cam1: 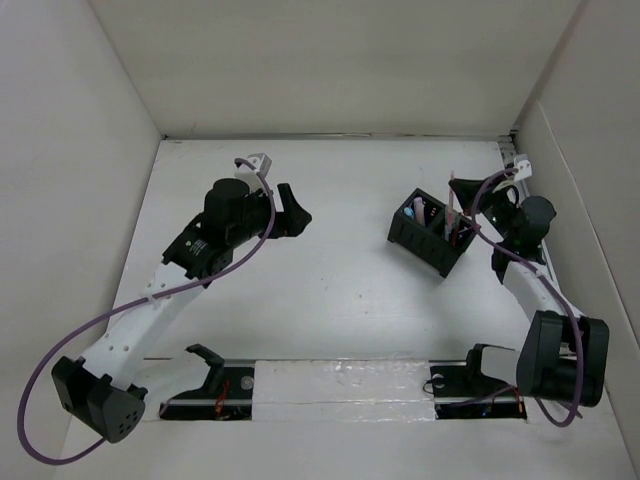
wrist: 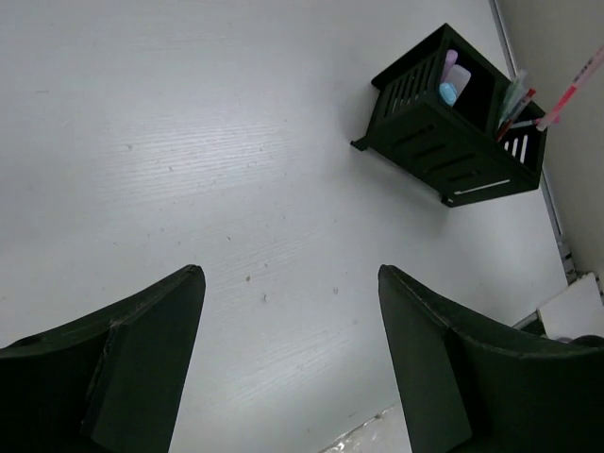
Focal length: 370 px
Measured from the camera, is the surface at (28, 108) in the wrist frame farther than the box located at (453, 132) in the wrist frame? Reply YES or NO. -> NO
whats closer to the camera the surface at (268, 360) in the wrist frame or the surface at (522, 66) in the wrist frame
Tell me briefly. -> The surface at (268, 360) in the wrist frame.
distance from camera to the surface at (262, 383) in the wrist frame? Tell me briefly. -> Roughly 382 millimetres.
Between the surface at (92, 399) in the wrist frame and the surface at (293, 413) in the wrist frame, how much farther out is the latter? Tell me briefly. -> About 321 millimetres further away.
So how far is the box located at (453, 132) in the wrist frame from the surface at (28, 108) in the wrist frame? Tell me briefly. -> About 398 millimetres, straight-line.
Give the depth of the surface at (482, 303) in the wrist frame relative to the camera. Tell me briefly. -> I'd say 546 millimetres.
